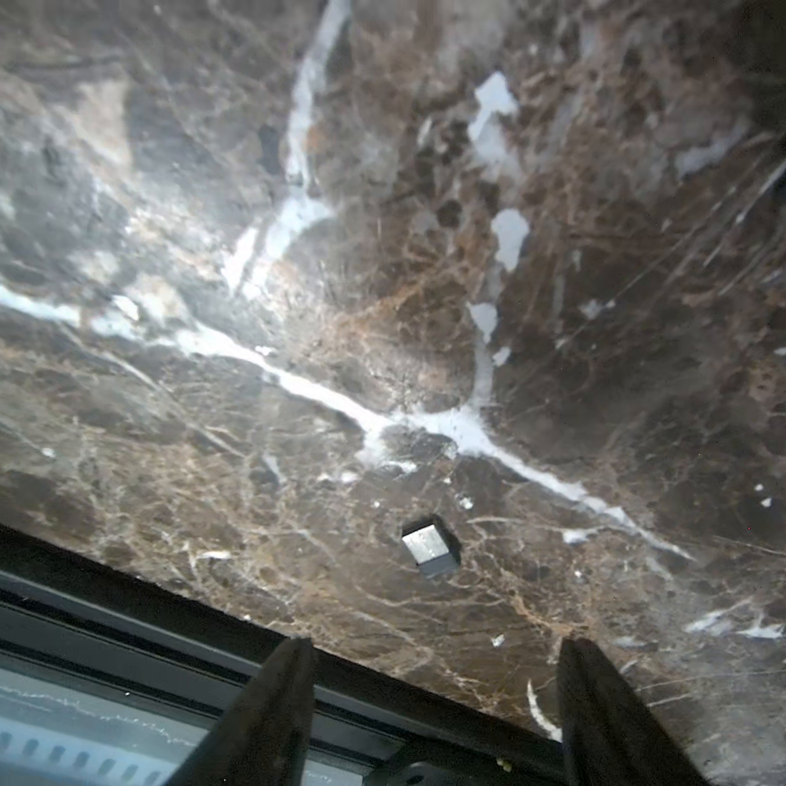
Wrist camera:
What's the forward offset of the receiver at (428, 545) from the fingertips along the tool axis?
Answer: 0.05m
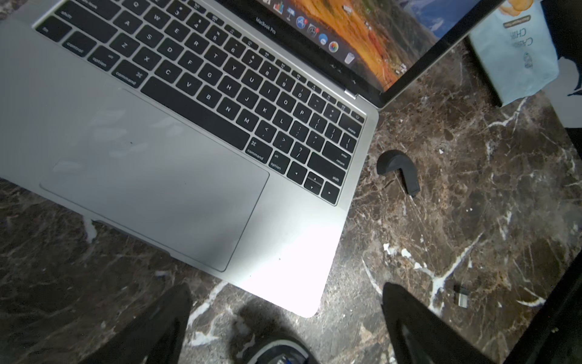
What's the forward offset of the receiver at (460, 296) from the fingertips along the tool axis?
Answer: 0.08m
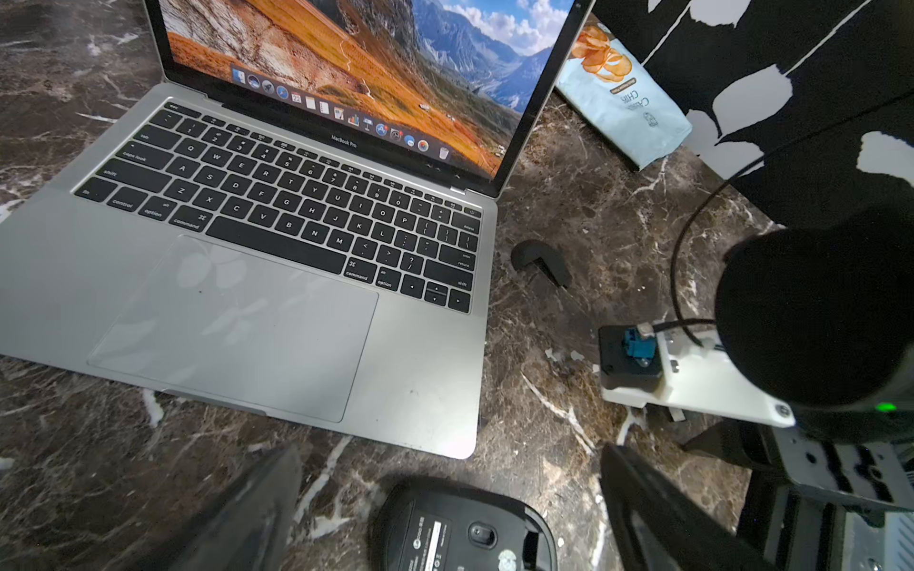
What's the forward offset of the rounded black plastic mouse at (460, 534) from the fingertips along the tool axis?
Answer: 0.03m
